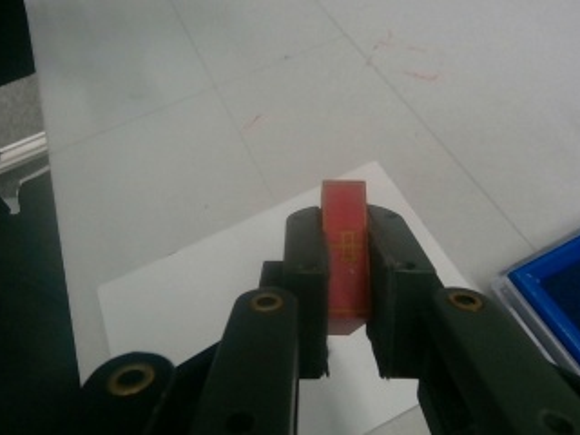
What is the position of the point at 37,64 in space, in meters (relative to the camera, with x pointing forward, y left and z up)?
(0.281, 0.177, 0.108)

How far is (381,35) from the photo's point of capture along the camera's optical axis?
0.250 m

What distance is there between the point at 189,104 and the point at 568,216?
211 mm

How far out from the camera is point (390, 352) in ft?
0.253

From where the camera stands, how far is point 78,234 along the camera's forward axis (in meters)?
0.205

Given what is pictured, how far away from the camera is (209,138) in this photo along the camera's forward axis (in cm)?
22.5

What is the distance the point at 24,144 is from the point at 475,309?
1.403 meters

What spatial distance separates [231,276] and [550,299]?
0.129 metres

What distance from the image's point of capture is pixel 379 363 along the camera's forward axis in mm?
81

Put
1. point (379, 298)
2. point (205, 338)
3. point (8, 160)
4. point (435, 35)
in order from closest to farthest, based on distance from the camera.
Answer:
point (379, 298) → point (205, 338) → point (435, 35) → point (8, 160)

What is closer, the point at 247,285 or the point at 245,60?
the point at 247,285

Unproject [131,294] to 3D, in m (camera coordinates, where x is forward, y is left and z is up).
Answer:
(0.183, 0.073, -0.035)

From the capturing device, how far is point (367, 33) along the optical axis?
25.3 centimetres

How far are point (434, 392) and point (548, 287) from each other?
0.102 metres

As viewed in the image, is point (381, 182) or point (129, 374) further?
point (381, 182)

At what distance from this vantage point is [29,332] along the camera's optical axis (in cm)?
22.5

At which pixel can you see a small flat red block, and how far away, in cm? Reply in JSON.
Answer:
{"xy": [345, 212], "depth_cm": 9.8}

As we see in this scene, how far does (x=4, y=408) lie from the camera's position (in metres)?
0.188
